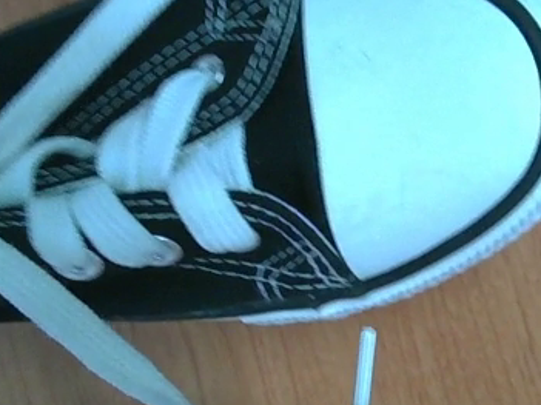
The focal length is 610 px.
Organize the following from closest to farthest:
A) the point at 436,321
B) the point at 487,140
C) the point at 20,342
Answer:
1. the point at 487,140
2. the point at 436,321
3. the point at 20,342

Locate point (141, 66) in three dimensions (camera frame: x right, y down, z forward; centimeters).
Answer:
(-2.9, -3.1, 14.4)

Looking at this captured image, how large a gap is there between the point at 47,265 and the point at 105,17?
2.08 inches

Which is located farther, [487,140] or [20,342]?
[20,342]

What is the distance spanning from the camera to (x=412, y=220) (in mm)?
118

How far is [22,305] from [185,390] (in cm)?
6.3

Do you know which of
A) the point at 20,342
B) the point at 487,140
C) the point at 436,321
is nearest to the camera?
the point at 487,140

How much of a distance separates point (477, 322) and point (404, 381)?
2.5 centimetres

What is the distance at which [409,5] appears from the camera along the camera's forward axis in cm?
11.9

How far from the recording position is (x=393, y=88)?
4.58 inches

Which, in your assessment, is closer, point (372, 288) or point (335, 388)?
point (372, 288)

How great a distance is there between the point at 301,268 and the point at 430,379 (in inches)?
2.28

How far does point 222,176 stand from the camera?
0.122 m

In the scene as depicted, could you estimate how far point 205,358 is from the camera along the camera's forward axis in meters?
0.175

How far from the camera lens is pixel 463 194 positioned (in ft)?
0.378

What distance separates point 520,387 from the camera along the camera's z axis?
5.91 inches

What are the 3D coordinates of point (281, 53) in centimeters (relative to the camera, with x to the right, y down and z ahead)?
(0.3, -3.1, 12.6)

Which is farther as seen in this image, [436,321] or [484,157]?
[436,321]

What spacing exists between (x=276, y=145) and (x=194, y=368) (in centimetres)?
8.3

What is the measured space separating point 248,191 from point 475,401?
86mm

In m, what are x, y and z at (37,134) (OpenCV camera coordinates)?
(-0.050, -0.014, 0.139)

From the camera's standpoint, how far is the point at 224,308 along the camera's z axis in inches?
5.50

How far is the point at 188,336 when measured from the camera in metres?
0.177
